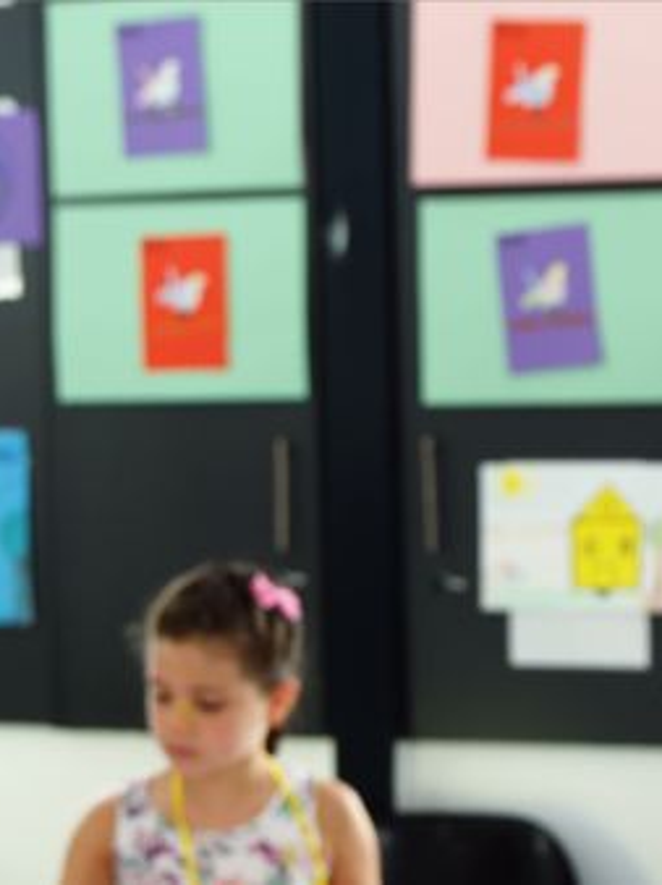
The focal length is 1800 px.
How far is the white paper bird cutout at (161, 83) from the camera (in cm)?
319.9
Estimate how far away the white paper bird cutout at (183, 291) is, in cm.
322.3
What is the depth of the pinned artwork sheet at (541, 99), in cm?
306.6
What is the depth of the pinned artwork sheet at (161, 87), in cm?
320.1
